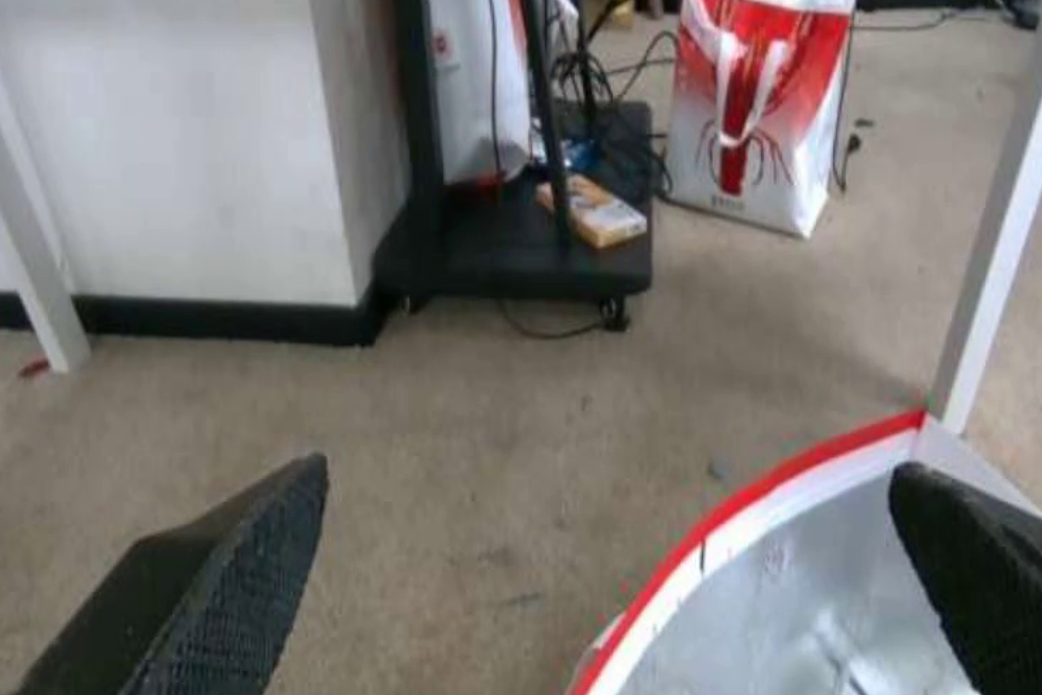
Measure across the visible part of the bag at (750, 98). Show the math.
Real size ≈ 27.9 cm
Opposite edges: (674, 88), (837, 110)
Size in the image = √((837 − 674)² + (110 − 88)²) = 164 px
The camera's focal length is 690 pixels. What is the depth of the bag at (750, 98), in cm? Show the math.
Depth = focal length × real size / size in the image = 690 × 27.9 / 164 = 117.4 cm
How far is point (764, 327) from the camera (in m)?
1.008
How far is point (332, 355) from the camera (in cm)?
97.6
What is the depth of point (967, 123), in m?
1.633
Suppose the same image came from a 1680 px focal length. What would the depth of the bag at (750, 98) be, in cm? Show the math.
Depth = focal length × real size / size in the image = 1680 × 27.9 / 164 = 285.8 cm
